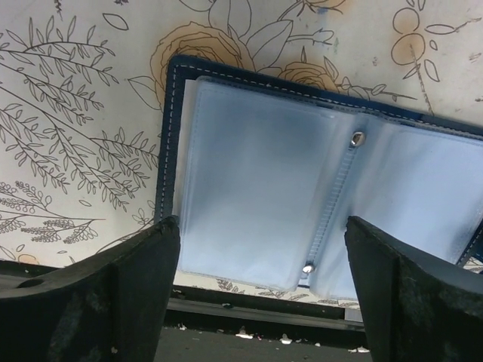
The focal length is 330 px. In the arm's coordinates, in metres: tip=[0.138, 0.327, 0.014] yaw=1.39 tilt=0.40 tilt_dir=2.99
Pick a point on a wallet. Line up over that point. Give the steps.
Wallet: at (290, 156)
Spot straight below the gripper: (262, 224)
Error right in the image ≈ 0.012 m
Error up in the image ≈ 0.034 m
Image right, in the arm's axes = (cos(yaw), sin(yaw)) = (cos(1.39), sin(1.39)) = (0.180, 0.984)
Image up, in the arm's axes = (-sin(yaw), cos(yaw)) = (-0.984, 0.180)
Move = error right × image right + error up × image up = 0.012 × (0.180, 0.984) + 0.034 × (-0.984, 0.180) = (-0.031, 0.018) m
New position = tip + move = (0.138, 0.327) + (-0.031, 0.018) = (0.107, 0.345) m
Length of the move = √((-0.031)² + 0.018²) = 0.036 m
Lined up already (within 0.02 m)? 0.036 ≥ 0.02, so no
